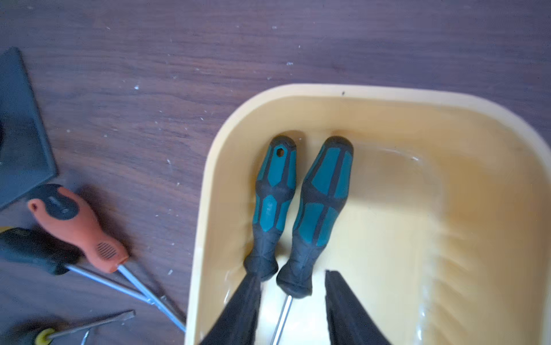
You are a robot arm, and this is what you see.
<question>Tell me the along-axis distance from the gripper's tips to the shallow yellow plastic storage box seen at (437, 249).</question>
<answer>0.041 m.</answer>
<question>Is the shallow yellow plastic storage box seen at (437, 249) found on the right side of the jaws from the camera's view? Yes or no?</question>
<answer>Yes.</answer>
